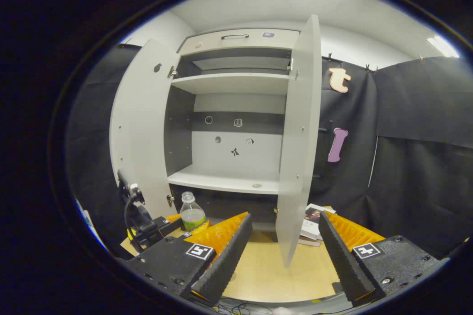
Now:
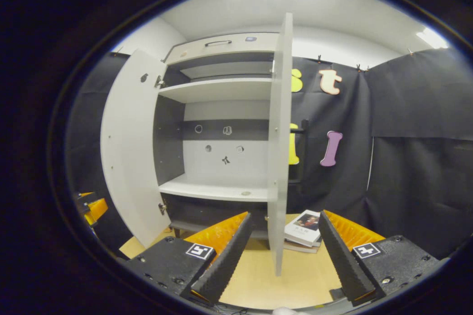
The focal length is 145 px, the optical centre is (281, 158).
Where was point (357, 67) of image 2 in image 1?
[366, 67]
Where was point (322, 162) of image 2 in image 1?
[327, 157]
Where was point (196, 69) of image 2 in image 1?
[209, 61]
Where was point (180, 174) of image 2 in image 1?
[187, 164]
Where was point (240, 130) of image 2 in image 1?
[251, 123]
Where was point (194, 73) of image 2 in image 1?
[206, 64]
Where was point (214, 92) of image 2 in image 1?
[229, 84]
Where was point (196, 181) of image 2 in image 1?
[205, 172]
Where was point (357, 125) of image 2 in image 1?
[363, 124]
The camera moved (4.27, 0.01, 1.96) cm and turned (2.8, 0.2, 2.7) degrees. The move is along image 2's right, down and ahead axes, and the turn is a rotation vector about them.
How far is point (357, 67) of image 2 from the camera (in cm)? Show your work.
In image 1: (366, 67)
Lens distortion: too large to triangulate
Depth by eye ~ 86.6 cm
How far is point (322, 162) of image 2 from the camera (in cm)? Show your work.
In image 1: (327, 157)
Lens distortion: small
With the camera's turn undone = (327, 157) rotated by (-2.8, -0.2, -2.7) degrees = (327, 162)
Shift in x = 327 - 322 = 5 px, too small to triangulate
Depth by eye ~ 99.8 cm
